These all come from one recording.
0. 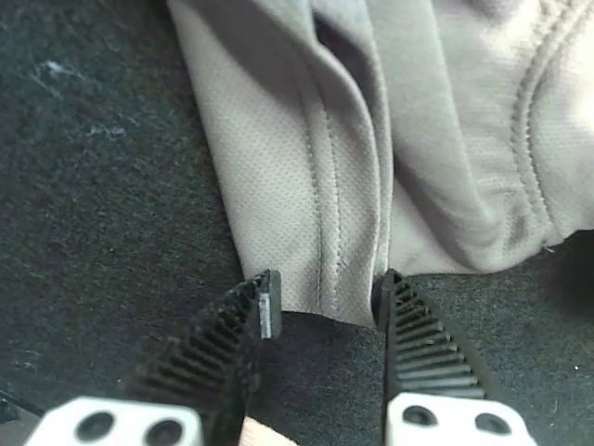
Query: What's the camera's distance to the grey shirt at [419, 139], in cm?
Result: 11.5 cm
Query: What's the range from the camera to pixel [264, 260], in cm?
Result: 13.2 cm
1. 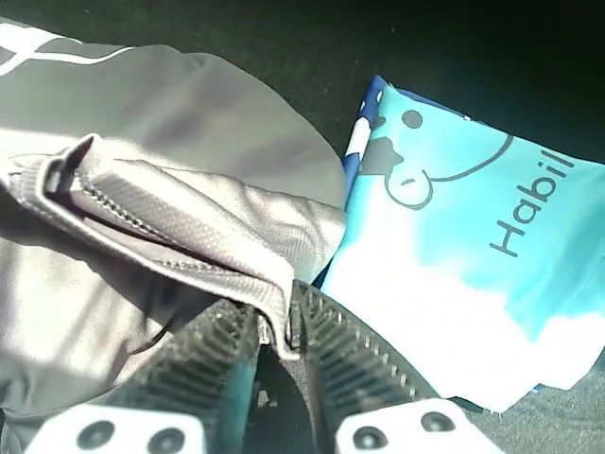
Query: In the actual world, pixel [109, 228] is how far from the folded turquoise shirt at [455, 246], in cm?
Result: 18.2 cm
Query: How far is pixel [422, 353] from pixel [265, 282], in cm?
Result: 14.9 cm
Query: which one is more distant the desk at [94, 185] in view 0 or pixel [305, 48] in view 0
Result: the desk at [94, 185] in view 0
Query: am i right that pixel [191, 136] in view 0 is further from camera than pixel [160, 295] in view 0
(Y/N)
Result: N
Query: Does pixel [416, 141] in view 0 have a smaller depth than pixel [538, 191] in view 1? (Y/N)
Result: Y
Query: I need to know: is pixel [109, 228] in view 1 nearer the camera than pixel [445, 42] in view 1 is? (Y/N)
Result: Y
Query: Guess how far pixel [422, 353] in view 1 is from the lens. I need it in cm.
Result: 24.4 cm
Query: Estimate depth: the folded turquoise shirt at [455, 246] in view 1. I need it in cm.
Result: 24.2 cm
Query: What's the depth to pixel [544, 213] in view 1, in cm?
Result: 24.8 cm
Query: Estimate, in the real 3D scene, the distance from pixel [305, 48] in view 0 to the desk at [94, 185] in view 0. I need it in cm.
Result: 7.8 cm
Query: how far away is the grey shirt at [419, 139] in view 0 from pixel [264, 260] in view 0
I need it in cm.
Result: 5.8 cm
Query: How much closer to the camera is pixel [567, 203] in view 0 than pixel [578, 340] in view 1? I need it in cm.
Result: 11.8 cm
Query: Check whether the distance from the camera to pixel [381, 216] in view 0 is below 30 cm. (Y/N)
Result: Y
